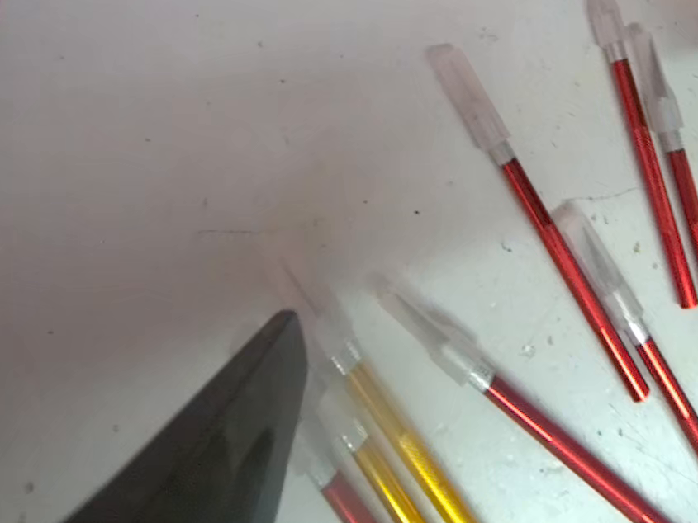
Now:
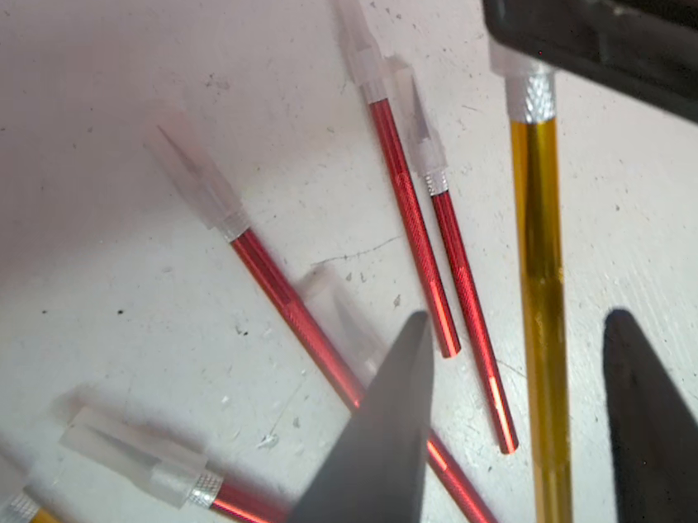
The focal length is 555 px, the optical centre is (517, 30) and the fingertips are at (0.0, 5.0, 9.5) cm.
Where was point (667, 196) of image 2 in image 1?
out of view
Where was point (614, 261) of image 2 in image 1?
out of view
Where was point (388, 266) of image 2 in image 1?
[628, 213]
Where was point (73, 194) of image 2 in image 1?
[385, 111]
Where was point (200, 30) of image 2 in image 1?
out of view
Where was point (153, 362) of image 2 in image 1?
[439, 260]
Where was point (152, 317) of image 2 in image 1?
[439, 221]
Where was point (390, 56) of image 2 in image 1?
[629, 23]
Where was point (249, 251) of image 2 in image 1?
[515, 175]
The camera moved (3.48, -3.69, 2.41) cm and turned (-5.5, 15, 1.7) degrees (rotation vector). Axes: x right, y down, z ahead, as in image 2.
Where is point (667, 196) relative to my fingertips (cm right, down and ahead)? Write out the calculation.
In image 1: out of view, so can't triangulate
Depth by eye ≈ 26.4 cm
Right of the camera ≈ 7.1 cm
Down from the camera ≈ 7.4 cm
Offset = (right, down, depth) - fingertips = (7.1, 7.4, 26.4) - (0.0, 5.0, 9.5) = (7.1, 2.4, 16.9) cm
Between the fingers? no
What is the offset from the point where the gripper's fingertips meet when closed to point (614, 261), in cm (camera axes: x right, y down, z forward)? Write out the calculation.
In image 1: out of view, so can't triangulate
Depth by eye ≈ 24.5 cm
Right of the camera ≈ 4.3 cm
Down from the camera ≈ 9.5 cm
Offset = (right, down, depth) - fingertips = (4.3, 9.5, 24.5) - (0.0, 5.0, 9.5) = (4.3, 4.5, 15.0) cm
Between the fingers? no
